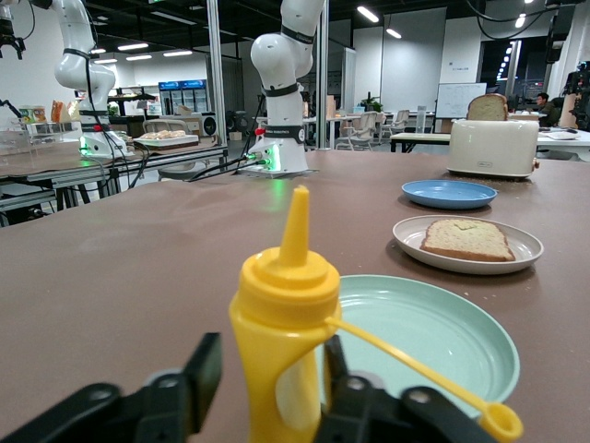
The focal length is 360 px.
The horizontal and vertical correction to target the yellow squeeze bottle @ <283, 302> is 0.6 centimeters right and 4.0 centimeters up.
Measured at the fingertips, my distance to the mint green plate @ <439, 328> is 22.1 centimeters.
